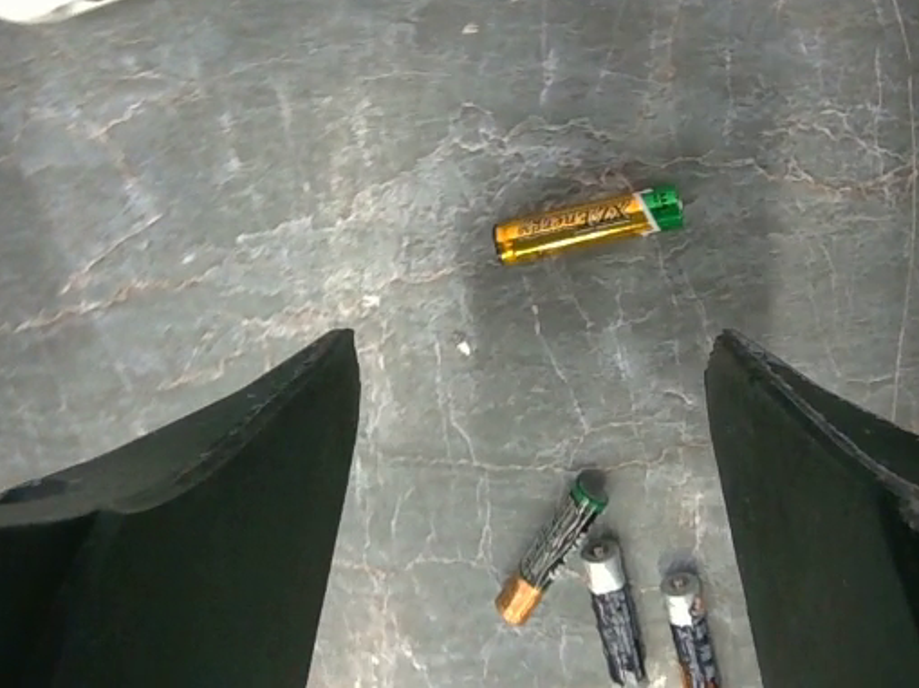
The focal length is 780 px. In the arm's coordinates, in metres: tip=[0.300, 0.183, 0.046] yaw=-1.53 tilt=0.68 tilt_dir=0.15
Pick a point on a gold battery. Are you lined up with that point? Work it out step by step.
Gold battery: pixel (638, 213)
Where the gripper would land if it went straight down: (549, 292)
Gap right in the image ≈ 0.020 m
Gap up in the image ≈ 0.021 m
Image right, in the arm's axes = (cos(yaw), sin(yaw)) = (cos(-1.53), sin(-1.53)) = (0.041, -0.999)
Image up, in the arm's axes = (-sin(yaw), cos(yaw)) = (0.999, 0.041)
Move = gap right * image right + gap up * image up = 0.020 * (0.041, -0.999) + 0.021 * (0.999, 0.041) = (0.022, -0.019) m
Goal = tip + move = (0.300, 0.183) + (0.022, -0.019) = (0.322, 0.164) m
Distance to move = sqrt(0.022^2 + (-0.019)^2) = 0.029 m
Lined up (within 0.02 m)? 0.029 >= 0.02, so no
